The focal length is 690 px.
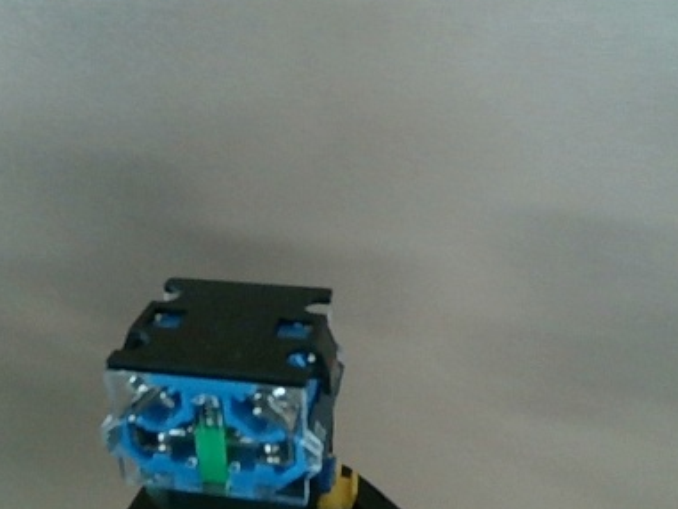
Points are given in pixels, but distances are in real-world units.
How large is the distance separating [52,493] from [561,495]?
239 mm

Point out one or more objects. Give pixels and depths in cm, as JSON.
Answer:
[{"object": "button", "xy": [219, 417], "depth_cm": 10.3}]

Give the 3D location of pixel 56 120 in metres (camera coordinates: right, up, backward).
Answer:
(-0.111, 0.053, -0.264)

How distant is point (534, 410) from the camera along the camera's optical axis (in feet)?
0.915

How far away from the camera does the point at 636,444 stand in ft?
0.911

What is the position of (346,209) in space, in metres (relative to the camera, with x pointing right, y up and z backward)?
(0.002, 0.017, -0.259)

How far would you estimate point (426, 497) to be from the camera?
0.302 m

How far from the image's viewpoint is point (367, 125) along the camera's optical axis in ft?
0.810

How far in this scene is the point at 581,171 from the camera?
9.53 inches

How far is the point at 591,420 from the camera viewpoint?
27.7 centimetres

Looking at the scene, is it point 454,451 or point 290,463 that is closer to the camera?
point 290,463

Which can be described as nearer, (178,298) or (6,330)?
(178,298)

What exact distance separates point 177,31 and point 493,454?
20.9 centimetres

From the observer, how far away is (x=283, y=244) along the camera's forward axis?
26.8 cm

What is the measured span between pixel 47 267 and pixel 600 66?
23.0cm

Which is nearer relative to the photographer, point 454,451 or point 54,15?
point 54,15

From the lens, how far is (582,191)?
24.4 centimetres

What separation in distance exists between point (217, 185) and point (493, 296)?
113 mm
